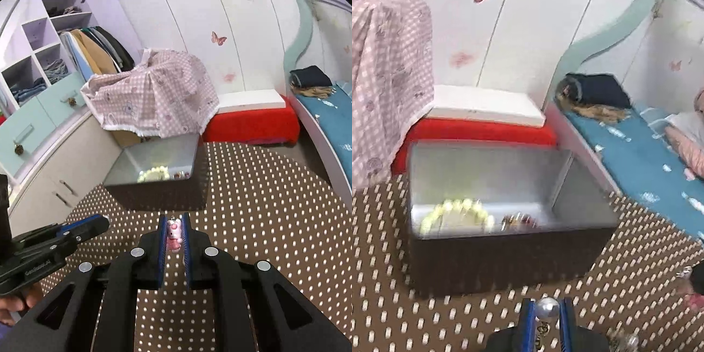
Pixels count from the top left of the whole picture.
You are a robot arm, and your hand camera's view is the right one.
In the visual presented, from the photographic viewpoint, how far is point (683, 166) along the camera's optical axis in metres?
1.358

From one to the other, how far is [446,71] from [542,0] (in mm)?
581

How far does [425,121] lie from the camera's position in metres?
1.152

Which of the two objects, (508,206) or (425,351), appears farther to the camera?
(508,206)

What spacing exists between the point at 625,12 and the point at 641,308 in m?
1.589

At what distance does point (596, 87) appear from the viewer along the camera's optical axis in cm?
139.7

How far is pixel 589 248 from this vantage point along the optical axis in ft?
0.689

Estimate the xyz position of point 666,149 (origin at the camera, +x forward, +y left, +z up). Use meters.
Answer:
(1.470, -0.735, 0.168)

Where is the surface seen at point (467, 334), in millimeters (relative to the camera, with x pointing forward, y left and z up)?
(173, 42, -103)

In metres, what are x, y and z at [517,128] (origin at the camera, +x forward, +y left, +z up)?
(1.295, 0.047, 0.209)

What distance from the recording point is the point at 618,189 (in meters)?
1.009

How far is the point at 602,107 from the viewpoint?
1.405 meters

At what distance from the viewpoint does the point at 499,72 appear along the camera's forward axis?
4.849ft

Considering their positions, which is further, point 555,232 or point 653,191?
point 653,191

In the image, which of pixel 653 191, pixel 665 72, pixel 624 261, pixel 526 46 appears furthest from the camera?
pixel 665 72

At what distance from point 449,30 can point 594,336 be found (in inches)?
57.50

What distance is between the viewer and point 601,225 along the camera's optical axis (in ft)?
0.645

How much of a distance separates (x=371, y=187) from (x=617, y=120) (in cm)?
142.9

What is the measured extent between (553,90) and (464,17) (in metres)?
0.616

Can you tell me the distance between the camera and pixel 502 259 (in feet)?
0.602

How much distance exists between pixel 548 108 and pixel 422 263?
4.945ft

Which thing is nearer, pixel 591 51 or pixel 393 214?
pixel 393 214

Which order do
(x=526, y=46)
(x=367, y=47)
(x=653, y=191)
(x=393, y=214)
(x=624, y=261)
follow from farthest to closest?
(x=526, y=46)
(x=653, y=191)
(x=367, y=47)
(x=624, y=261)
(x=393, y=214)
